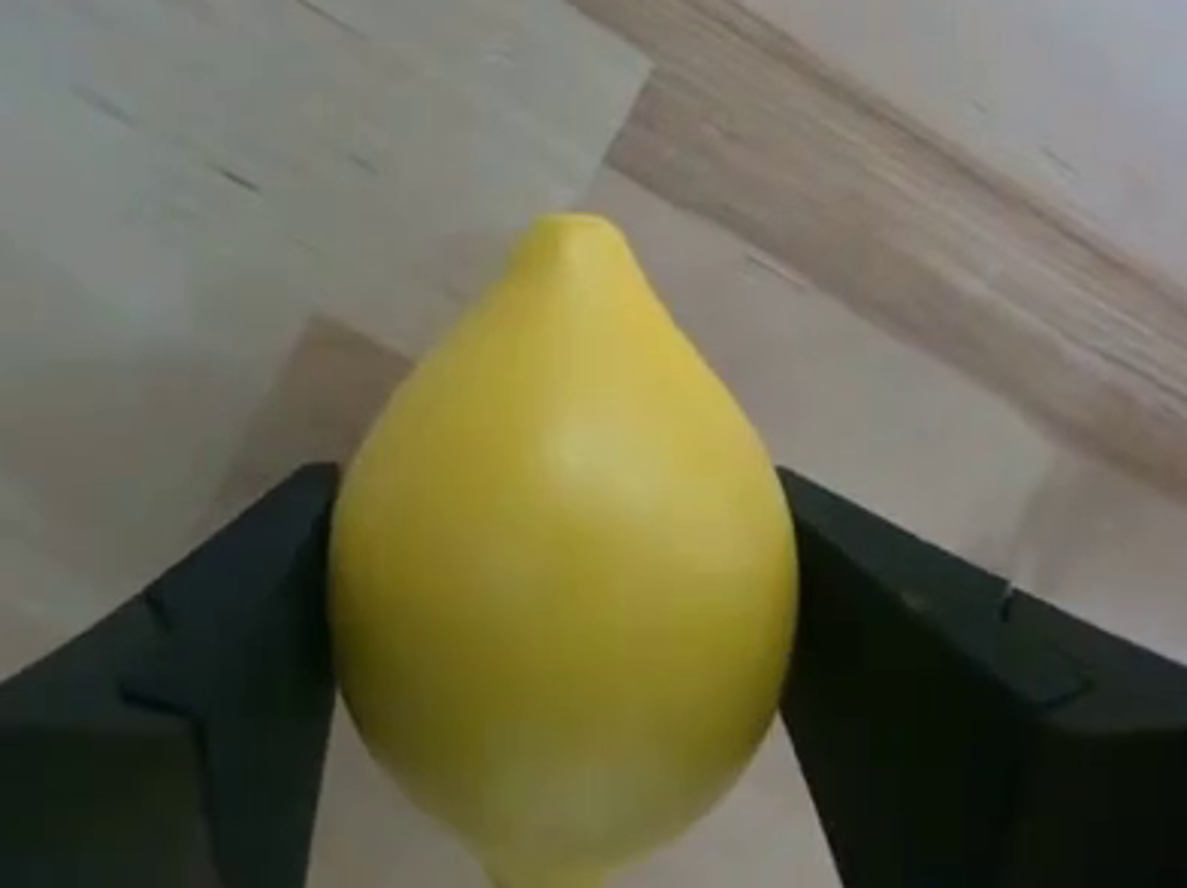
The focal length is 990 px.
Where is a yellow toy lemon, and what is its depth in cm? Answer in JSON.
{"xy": [563, 602], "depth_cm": 7.7}
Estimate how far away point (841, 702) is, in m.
0.082
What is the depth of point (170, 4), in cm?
10.2
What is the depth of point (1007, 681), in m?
0.061
